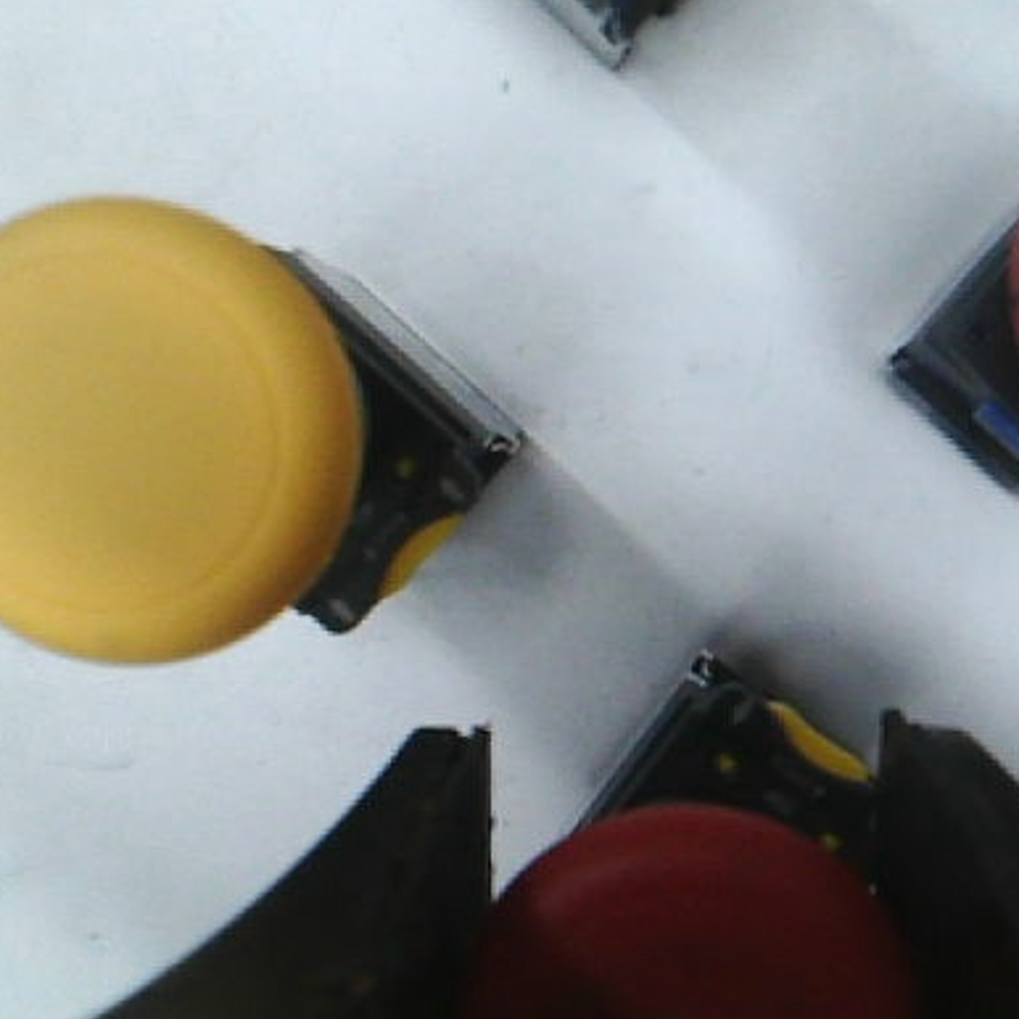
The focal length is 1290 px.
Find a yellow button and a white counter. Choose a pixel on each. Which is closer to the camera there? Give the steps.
Yellow button: pixel (128, 428), depth ≈ 10.4 cm
White counter: pixel (706, 286), depth ≈ 17.6 cm
Compare the depths: 10.4 < 17.6
Closer: yellow button
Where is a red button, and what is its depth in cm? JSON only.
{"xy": [695, 1012], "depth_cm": 10.0}
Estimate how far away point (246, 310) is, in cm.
10.3
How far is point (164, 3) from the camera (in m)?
0.177
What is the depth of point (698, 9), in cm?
17.3
